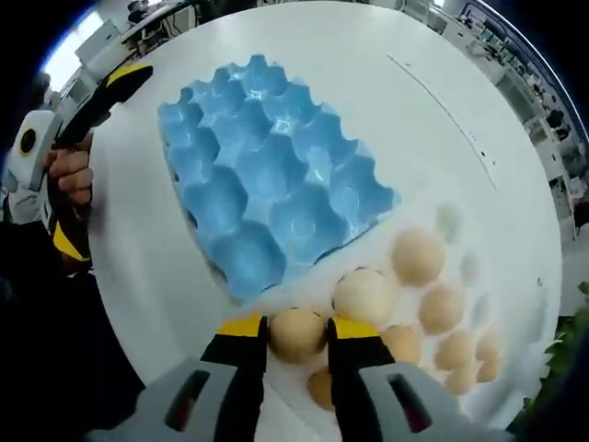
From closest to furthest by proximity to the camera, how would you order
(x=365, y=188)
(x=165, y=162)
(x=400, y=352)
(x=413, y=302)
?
(x=400, y=352)
(x=413, y=302)
(x=365, y=188)
(x=165, y=162)

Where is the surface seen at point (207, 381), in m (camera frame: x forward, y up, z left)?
(0.045, -0.052, 0.030)

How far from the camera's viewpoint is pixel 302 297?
120 millimetres

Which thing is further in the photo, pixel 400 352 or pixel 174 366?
pixel 174 366

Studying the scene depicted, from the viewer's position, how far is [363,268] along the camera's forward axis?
12.2 centimetres

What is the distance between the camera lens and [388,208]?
0.136 m

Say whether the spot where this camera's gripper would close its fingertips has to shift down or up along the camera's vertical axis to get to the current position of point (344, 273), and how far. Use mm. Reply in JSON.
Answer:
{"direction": "up", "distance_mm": 25}

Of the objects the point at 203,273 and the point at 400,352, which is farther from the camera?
the point at 203,273

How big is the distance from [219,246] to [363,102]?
223mm

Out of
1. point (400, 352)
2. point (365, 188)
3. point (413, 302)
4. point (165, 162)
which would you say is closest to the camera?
point (400, 352)

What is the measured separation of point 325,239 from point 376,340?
0.079 metres

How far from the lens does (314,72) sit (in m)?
0.200

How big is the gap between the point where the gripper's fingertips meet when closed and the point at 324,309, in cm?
1.1

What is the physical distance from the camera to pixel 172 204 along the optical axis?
0.167 meters

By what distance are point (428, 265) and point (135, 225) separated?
28.0 cm

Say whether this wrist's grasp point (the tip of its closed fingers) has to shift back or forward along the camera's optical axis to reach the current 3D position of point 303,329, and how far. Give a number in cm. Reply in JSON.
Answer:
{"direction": "back", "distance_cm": 2.7}

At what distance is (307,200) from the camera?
14.2 cm

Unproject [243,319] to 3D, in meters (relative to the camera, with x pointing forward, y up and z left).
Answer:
(0.101, -0.053, 0.031)

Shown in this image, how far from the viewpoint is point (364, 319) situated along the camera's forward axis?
103mm

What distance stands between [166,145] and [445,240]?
31.2cm

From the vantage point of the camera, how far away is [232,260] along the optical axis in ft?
0.449

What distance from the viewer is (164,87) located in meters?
0.205

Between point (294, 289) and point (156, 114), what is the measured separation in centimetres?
30.0

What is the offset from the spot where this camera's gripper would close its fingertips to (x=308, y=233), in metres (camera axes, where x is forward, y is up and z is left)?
(0.017, 0.051, 0.003)

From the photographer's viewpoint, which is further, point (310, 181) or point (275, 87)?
point (275, 87)

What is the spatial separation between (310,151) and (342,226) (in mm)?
64

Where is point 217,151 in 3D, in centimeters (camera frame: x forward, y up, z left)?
(14.8, 6.6, 6.9)
